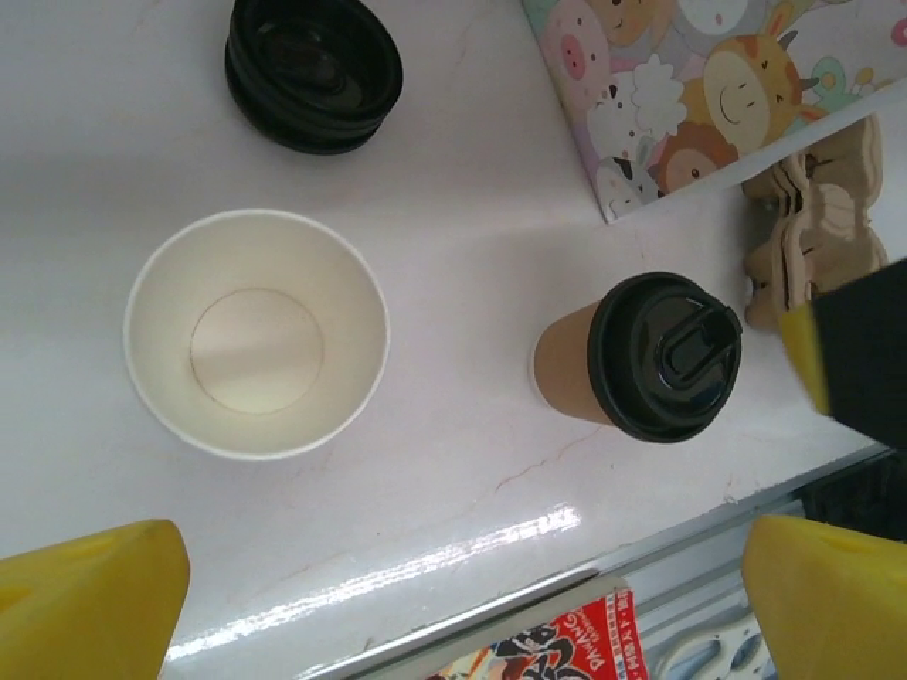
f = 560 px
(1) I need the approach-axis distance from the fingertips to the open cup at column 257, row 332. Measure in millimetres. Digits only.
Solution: 181
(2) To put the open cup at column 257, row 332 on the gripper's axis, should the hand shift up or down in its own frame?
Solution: down
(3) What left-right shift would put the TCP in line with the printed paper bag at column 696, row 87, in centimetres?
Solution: right by 12
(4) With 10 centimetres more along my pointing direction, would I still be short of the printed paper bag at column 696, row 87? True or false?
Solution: true
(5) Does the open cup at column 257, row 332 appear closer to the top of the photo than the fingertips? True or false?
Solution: true
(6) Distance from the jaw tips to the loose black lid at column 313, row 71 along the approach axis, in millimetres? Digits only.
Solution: 262
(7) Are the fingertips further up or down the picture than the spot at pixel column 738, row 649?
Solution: up
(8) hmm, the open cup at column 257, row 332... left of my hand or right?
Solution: left
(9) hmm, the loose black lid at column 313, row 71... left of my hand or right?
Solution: left
